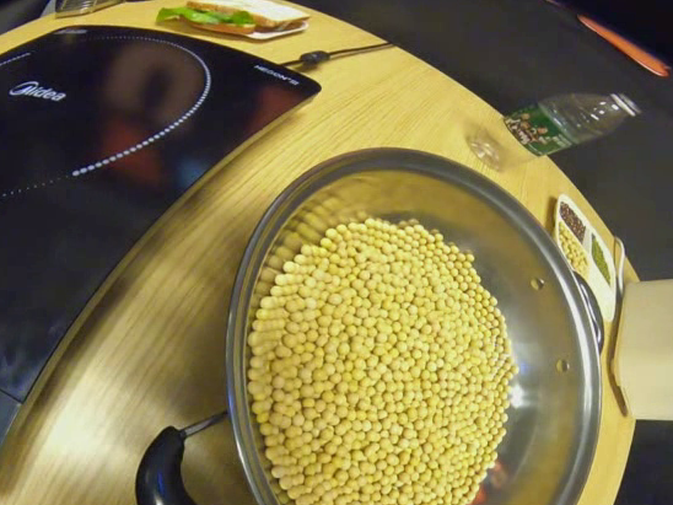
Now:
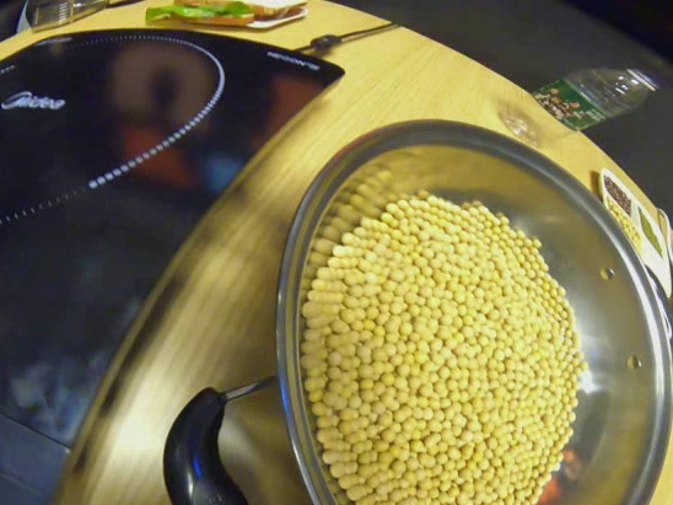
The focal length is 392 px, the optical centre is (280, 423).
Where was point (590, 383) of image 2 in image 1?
[520, 398]
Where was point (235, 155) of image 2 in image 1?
[205, 159]
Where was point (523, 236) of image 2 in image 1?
[457, 251]
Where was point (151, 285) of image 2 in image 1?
[112, 264]
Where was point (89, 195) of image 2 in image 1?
[70, 181]
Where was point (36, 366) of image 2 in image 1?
[0, 327]
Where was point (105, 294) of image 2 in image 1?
[71, 268]
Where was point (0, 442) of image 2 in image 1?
out of view
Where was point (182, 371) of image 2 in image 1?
[129, 349]
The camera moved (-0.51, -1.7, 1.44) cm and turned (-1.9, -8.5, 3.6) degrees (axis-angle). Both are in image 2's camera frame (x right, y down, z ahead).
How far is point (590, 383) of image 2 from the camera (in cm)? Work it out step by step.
Same point in image 1: (520, 398)
Lens distortion: too large to triangulate
Depth by eye ≈ 21.9 cm
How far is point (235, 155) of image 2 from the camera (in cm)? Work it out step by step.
Same point in image 1: (205, 159)
Lens distortion: too large to triangulate
Depth by eye ≈ 12.9 cm
